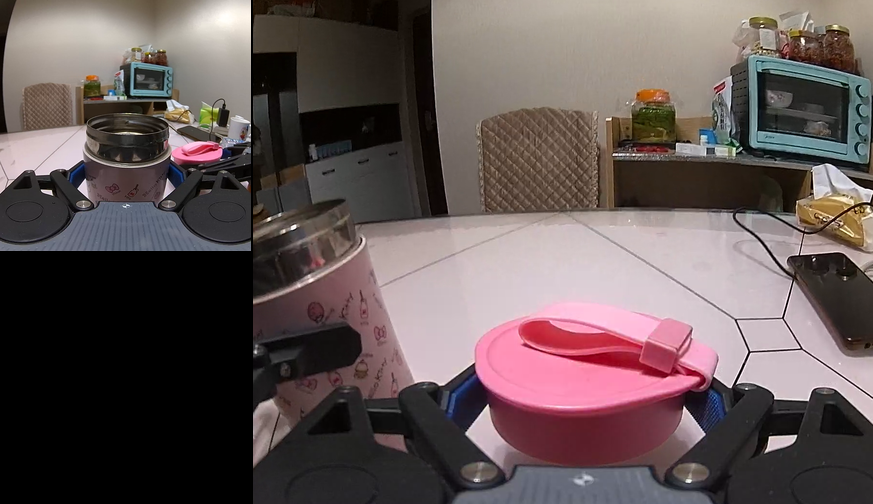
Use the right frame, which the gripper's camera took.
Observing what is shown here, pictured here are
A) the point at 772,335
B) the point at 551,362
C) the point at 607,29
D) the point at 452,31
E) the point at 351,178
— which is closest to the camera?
the point at 551,362

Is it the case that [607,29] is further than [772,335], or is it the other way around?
[607,29]

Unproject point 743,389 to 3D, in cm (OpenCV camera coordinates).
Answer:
(5.3, 3.9, 9.0)

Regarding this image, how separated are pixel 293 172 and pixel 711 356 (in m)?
2.536

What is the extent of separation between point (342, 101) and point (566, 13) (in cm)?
183.5

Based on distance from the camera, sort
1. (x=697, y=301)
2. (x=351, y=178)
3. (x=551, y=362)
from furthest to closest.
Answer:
(x=351, y=178)
(x=697, y=301)
(x=551, y=362)

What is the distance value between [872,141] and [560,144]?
102.4 cm

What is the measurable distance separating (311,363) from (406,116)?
3.189 meters

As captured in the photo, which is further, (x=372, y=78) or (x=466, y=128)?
(x=372, y=78)

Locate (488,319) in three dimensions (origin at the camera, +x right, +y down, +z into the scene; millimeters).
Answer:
(-62, 55, 287)

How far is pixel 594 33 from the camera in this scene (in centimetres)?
111.6

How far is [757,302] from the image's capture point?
0.272m

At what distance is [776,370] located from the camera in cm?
19.2

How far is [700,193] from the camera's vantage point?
1130 millimetres

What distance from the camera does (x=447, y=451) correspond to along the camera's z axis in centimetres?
6.2

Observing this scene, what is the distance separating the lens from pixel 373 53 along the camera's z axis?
221.9cm

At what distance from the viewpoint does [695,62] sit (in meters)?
1.070

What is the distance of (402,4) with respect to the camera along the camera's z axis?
2364mm

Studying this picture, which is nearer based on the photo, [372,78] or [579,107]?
[579,107]

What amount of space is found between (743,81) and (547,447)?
1.094 m

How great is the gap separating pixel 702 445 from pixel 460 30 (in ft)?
5.043

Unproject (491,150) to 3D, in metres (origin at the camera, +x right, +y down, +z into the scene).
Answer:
(-0.248, -0.349, 1.191)

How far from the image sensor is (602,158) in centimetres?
126.9
